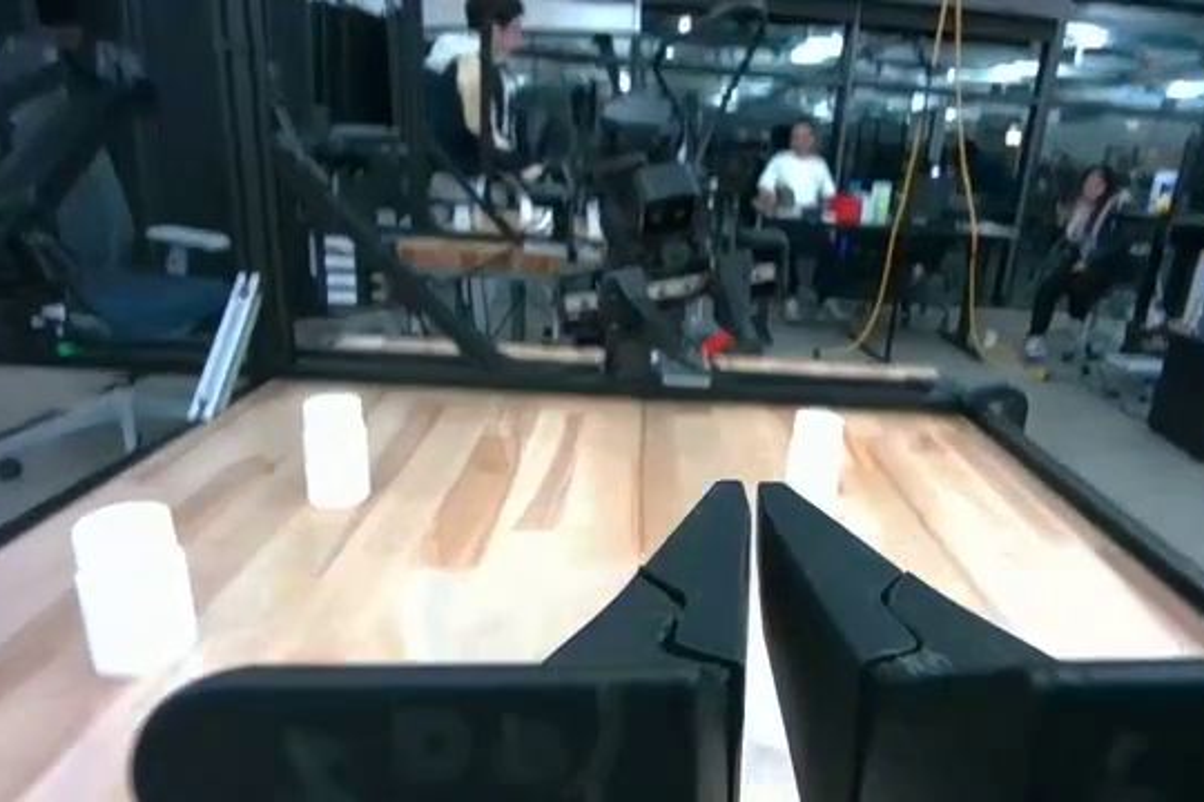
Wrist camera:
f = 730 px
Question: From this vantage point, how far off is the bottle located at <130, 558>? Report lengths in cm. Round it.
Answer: 32cm

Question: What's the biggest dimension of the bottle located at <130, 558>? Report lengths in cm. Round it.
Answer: 8cm

